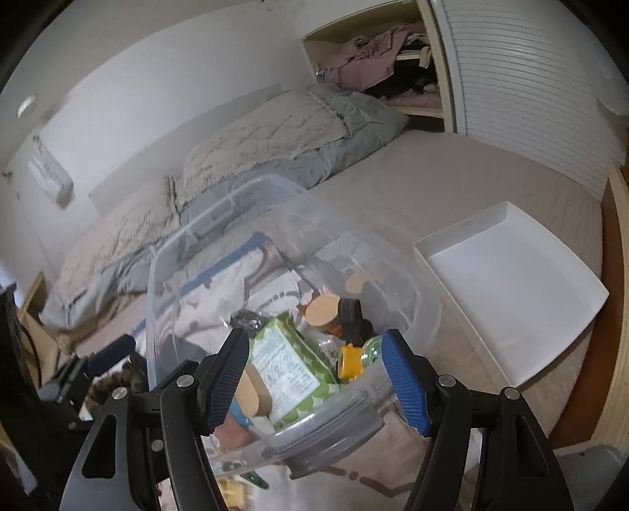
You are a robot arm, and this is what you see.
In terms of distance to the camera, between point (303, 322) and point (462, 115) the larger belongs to point (462, 115).
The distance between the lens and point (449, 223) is 48cm.
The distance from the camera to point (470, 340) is 30cm.
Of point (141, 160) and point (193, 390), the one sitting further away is point (141, 160).
